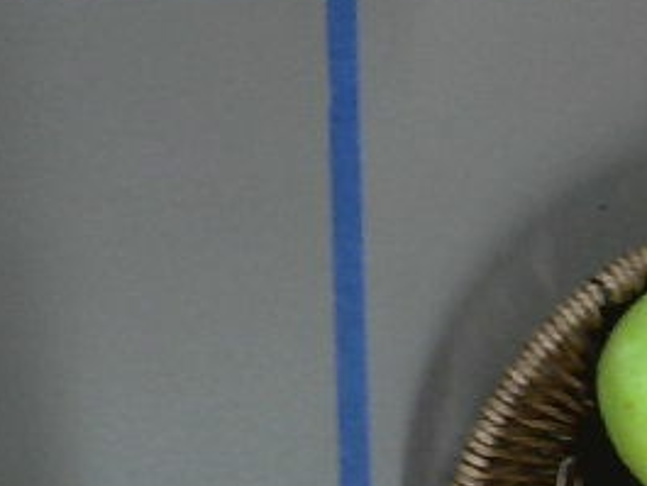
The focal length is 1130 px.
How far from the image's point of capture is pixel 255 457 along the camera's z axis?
14.36 inches

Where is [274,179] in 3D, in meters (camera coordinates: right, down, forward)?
(-0.015, -0.020, 0.359)

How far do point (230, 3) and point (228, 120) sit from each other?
37 millimetres

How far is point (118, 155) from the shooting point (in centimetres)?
35.1

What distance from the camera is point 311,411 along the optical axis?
0.367m

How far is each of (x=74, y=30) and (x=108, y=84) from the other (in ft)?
0.066

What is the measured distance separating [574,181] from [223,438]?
0.138 meters

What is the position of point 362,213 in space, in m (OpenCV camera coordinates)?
(0.012, -0.009, 0.365)

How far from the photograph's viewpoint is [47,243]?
0.349m

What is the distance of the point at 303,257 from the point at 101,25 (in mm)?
98

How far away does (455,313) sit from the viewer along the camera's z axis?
0.372m

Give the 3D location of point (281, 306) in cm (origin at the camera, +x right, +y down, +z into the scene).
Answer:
(-1.3, 2.0, 36.3)

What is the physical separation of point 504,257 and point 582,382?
0.044 m

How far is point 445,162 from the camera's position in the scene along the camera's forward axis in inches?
14.47

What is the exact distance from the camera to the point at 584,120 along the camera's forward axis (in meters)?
0.374

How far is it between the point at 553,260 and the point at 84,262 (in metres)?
0.149

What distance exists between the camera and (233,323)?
360 mm

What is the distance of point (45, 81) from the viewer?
34.5 centimetres
